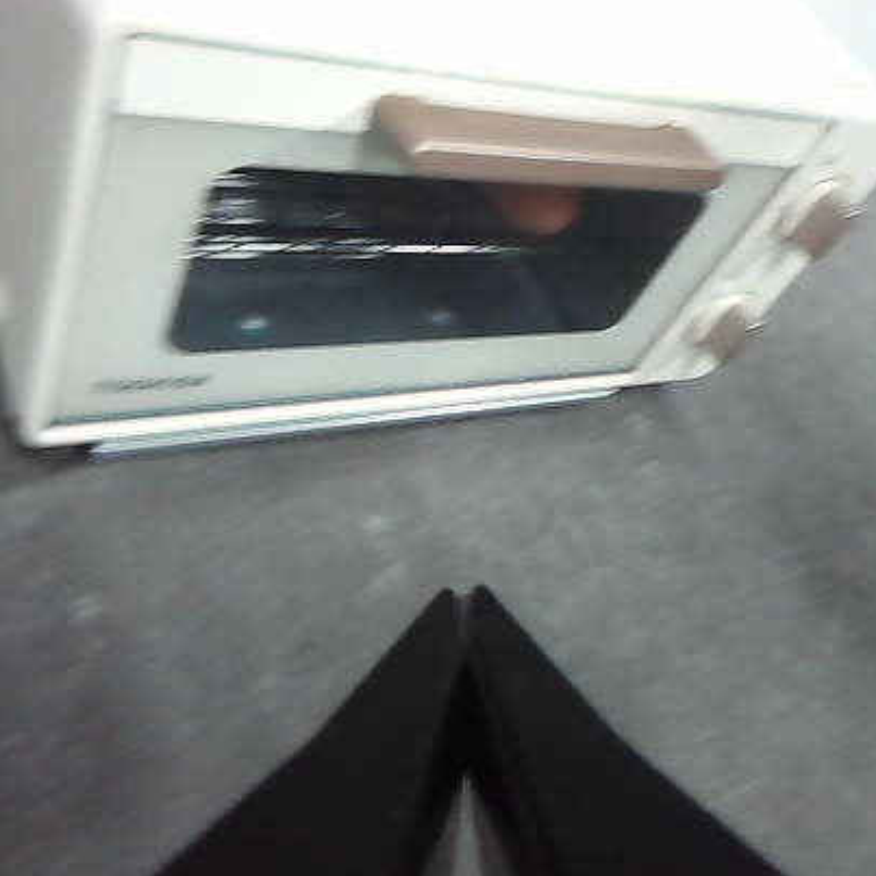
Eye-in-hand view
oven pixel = 294,57
